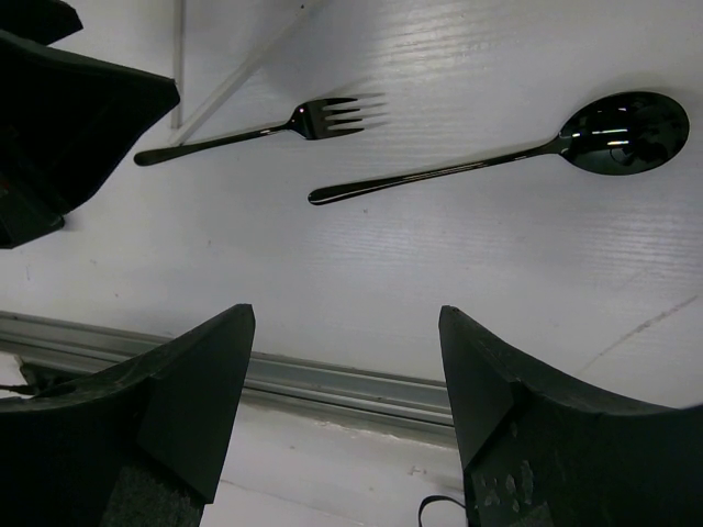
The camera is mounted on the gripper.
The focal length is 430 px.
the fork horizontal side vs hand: left
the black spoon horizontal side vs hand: right
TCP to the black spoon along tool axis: 8.9 centimeters
